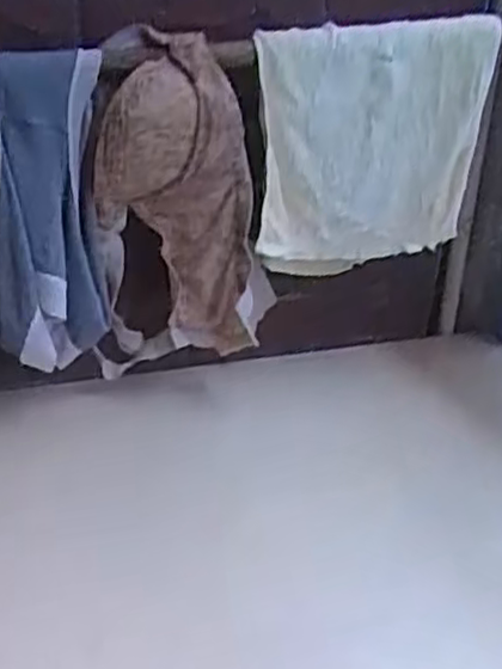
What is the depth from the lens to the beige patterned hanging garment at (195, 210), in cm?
78.6
